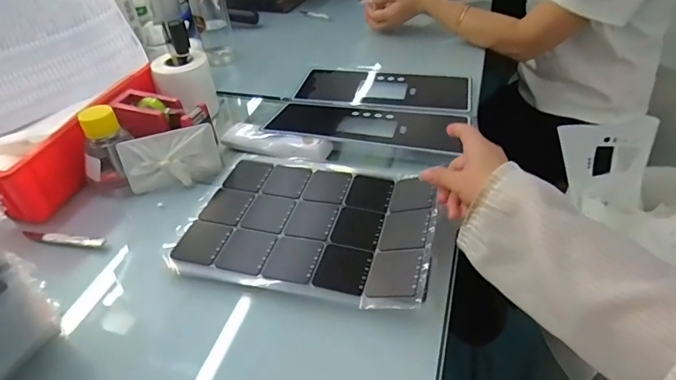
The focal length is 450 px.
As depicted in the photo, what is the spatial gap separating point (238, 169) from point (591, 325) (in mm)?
421

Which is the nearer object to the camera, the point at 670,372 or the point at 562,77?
the point at 670,372

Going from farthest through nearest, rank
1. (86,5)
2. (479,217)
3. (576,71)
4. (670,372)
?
1. (576,71)
2. (86,5)
3. (479,217)
4. (670,372)

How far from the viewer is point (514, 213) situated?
0.39m

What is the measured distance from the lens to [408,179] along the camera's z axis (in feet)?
1.76

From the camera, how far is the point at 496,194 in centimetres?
40.1

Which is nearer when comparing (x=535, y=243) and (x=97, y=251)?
(x=535, y=243)

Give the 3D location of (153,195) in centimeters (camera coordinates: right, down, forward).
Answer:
(-24.0, 0.7, 58.4)

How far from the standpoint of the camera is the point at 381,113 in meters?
0.68

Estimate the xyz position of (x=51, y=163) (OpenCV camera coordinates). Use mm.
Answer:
(-339, -31, 531)

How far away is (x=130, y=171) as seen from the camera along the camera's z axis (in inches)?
22.09

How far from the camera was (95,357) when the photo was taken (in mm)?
1203

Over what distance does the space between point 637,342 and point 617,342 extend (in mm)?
14

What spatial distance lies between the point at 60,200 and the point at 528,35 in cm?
81.3

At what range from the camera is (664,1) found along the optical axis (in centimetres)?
81.6

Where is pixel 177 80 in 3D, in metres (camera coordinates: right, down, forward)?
(-0.238, -0.163, 0.666)

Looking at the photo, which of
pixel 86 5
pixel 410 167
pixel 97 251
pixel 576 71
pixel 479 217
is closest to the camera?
pixel 479 217

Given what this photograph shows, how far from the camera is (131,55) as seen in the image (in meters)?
0.68

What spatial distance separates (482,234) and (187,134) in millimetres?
369

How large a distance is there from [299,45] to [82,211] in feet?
2.26

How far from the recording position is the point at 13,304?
14.07 inches

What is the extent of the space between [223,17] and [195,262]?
55.5 centimetres

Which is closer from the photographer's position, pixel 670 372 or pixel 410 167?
pixel 670 372
